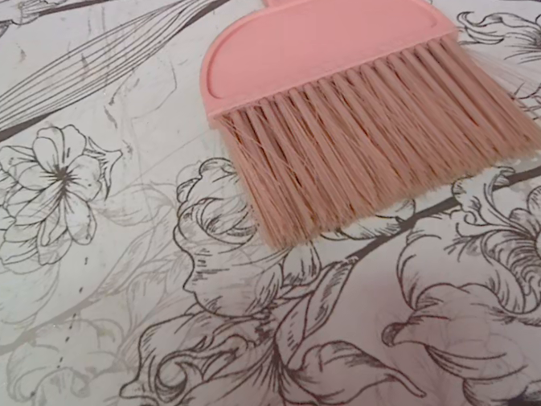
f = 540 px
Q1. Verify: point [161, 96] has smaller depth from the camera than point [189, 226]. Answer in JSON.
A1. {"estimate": false}

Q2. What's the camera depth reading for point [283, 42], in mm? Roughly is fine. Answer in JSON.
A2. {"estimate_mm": 247}

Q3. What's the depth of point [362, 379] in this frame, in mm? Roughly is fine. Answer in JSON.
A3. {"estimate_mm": 180}

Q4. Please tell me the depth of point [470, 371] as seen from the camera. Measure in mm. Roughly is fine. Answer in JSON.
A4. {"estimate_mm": 180}

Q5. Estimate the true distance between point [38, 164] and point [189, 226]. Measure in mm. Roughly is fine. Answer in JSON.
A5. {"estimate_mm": 75}

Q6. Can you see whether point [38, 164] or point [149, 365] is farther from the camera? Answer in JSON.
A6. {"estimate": "point [38, 164]"}

